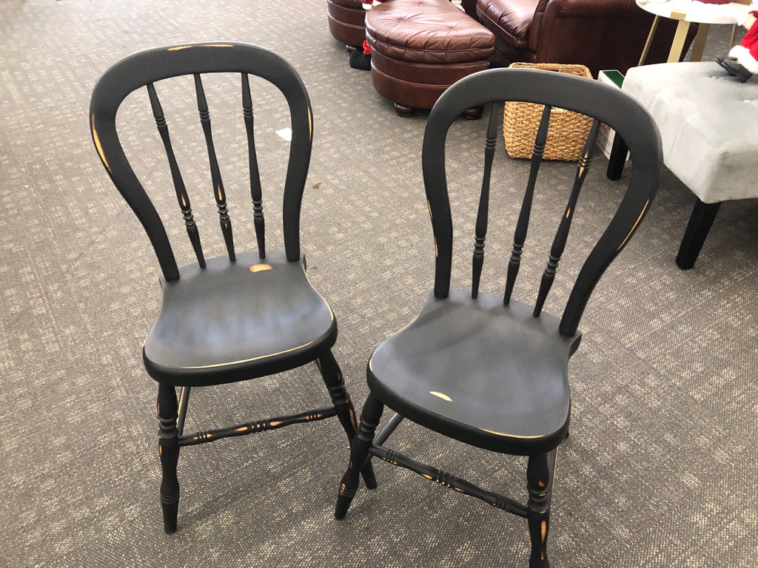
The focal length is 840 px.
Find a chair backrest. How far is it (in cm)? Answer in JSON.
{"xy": [559, 98], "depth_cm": 147.3}
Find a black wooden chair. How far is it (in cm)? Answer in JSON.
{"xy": [226, 286], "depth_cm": 172.9}
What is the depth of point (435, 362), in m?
1.545
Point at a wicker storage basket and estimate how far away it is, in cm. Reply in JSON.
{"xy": [559, 126], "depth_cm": 279.3}
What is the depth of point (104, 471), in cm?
185.0
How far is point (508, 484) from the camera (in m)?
1.823
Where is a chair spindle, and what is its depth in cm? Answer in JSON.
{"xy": [527, 204], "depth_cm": 159.8}
